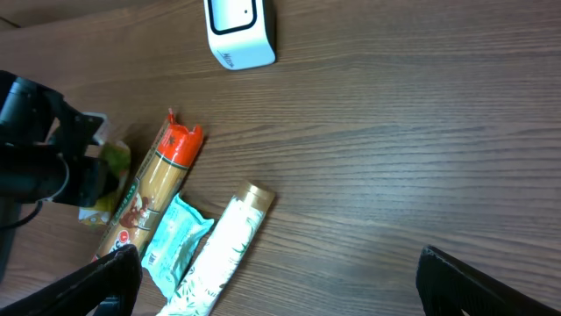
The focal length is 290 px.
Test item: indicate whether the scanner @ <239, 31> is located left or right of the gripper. left
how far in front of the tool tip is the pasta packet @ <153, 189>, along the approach 260 millimetres
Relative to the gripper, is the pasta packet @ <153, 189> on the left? yes
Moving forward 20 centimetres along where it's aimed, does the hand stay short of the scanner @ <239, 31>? yes
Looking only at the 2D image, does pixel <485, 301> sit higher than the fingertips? no
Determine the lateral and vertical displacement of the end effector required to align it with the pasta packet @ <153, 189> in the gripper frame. left: 171 millimetres, down: 129 millimetres
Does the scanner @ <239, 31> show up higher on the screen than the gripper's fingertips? yes
